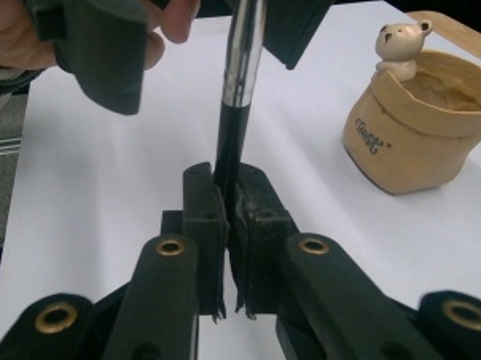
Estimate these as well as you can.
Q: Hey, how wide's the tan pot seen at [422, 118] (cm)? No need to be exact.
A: 8 centimeters
